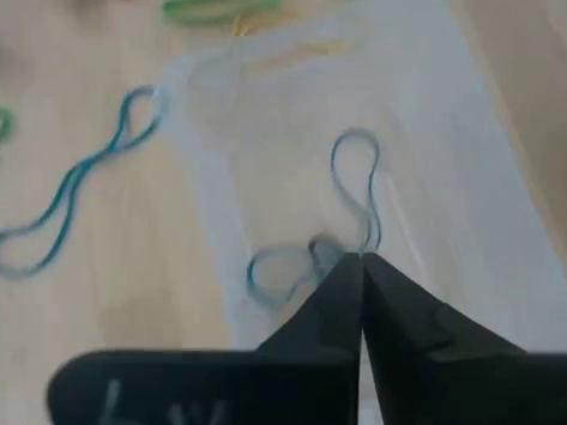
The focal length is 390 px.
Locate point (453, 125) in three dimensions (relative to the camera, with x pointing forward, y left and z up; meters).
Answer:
(0.241, -0.110, 0.056)

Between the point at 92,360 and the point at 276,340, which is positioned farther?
the point at 276,340

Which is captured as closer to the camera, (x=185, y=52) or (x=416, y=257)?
(x=416, y=257)

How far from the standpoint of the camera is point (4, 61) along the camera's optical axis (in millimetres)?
279

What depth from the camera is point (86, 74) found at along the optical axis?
0.272m

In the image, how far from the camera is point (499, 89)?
24.3 cm

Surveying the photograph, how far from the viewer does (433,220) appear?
0.753 feet

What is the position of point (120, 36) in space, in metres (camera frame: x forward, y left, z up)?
(0.275, 0.112, 0.122)

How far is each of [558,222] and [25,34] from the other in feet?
1.229

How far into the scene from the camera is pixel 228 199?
244 millimetres

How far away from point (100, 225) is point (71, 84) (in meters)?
0.102

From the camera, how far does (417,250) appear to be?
227mm

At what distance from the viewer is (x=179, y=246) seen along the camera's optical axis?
0.241 metres

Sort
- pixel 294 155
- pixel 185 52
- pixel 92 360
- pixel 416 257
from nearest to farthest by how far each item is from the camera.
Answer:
pixel 92 360 < pixel 416 257 < pixel 294 155 < pixel 185 52

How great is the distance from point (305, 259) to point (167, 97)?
5.55 inches

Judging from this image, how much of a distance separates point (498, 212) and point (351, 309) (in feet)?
0.651

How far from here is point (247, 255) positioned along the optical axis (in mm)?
236
